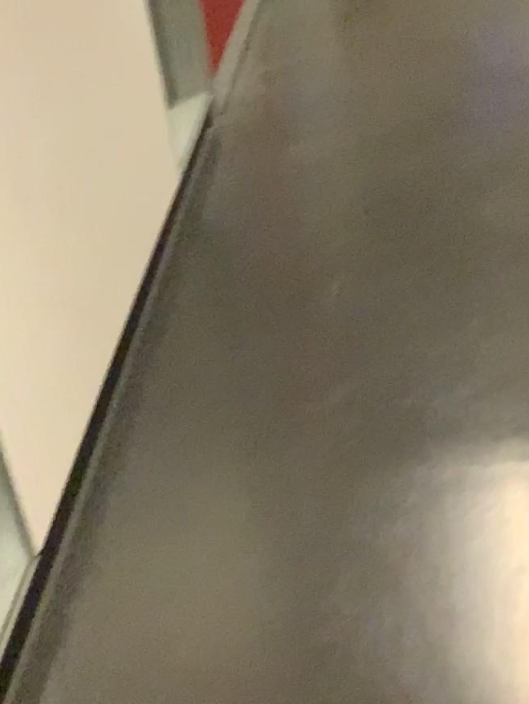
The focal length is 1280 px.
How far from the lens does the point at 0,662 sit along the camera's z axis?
186 centimetres

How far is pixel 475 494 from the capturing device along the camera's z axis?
6.72 ft

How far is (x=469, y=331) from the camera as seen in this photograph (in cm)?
241

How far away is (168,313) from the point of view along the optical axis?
2.61 m

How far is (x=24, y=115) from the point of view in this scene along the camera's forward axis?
205 centimetres

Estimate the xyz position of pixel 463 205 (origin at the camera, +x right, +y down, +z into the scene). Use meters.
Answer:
(0.43, -0.32, 2.80)

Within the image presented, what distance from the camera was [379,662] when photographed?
1.80 m

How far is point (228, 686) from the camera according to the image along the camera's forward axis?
179 centimetres

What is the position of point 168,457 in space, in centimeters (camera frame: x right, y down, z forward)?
(-17, 18, 223)

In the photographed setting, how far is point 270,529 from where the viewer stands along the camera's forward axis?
6.72 feet

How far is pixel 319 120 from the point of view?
10.8ft

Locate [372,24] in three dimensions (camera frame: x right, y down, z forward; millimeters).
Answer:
(323, -972, 3787)
